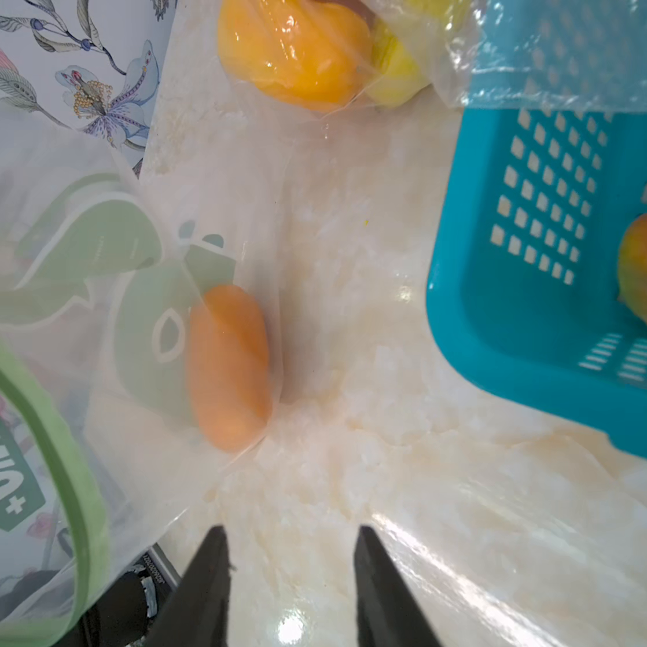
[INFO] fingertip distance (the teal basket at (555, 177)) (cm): 17
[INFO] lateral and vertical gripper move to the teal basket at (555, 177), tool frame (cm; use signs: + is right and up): (11, 7)
